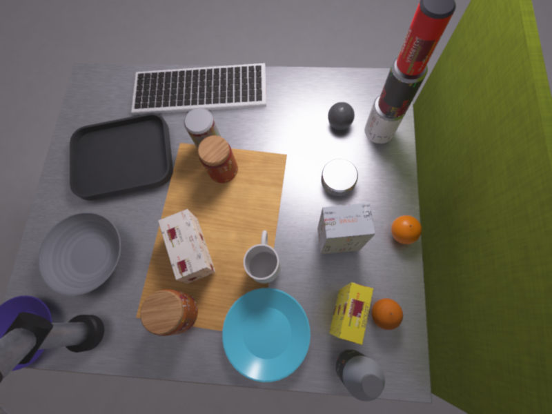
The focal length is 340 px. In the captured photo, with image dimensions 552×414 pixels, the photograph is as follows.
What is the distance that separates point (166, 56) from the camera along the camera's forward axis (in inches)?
82.93

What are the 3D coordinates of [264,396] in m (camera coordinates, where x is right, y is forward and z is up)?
(-0.050, 1.501, -0.834)

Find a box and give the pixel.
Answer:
[186, 247]

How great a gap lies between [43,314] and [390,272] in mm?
772

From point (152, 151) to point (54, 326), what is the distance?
0.444 m

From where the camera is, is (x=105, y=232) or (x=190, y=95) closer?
(x=105, y=232)

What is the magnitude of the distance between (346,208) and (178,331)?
404 mm

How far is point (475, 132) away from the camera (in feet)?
2.207

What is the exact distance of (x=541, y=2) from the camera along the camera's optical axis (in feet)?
6.790

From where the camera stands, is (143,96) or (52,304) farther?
(143,96)

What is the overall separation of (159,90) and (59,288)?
0.543 meters

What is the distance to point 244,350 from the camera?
27.89 inches

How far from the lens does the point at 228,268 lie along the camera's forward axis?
770 mm

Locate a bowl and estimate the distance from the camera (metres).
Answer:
[79, 253], 0.799 metres

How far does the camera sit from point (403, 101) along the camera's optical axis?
0.682 meters

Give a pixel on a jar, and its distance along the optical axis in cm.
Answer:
[168, 312], 64.4 cm

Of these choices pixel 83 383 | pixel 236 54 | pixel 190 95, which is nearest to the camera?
pixel 190 95

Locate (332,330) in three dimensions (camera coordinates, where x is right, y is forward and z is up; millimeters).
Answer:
(111, 675, -244)

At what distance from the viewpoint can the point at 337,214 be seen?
628mm

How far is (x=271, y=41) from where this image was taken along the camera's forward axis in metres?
2.096

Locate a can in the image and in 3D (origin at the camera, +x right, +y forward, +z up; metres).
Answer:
[399,91], at (0.238, 0.658, 0.223)
